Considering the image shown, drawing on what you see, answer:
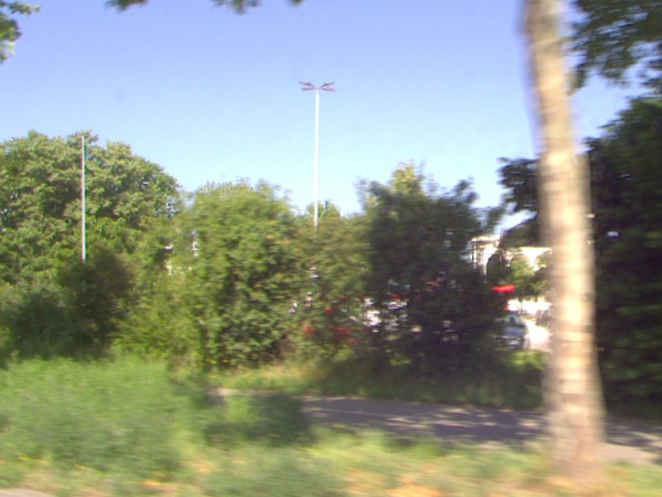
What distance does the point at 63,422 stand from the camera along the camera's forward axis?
24.6 ft

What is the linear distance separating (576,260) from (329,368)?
1143 cm

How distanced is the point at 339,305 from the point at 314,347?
1.15 m

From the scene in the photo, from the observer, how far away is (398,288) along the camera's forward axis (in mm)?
15268

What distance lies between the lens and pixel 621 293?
35.7 feet

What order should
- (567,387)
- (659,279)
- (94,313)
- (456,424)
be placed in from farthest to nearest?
(94,313) > (659,279) > (456,424) > (567,387)

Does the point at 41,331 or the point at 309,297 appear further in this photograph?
the point at 41,331

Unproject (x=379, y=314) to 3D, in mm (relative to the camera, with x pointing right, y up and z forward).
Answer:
(1023, -1329, 16537)

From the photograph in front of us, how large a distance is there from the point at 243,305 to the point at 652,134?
9.53 metres

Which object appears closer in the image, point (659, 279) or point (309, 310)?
point (659, 279)

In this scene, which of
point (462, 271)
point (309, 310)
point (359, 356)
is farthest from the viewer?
point (309, 310)

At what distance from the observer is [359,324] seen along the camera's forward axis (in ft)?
52.1

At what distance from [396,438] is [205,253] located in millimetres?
9490

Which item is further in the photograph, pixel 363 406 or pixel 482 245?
pixel 482 245

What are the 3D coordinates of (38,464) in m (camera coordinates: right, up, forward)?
(-2.61, -1.89, 7.55)

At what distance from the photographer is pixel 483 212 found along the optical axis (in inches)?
639

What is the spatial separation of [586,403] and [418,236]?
953 cm

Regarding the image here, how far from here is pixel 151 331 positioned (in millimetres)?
20349

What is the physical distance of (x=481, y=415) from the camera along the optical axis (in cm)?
1159

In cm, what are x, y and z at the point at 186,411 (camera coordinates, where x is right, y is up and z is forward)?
(-166, -183, 954)

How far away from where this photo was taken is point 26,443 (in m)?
7.80

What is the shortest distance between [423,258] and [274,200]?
4608mm

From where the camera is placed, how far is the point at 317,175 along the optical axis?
4271 centimetres
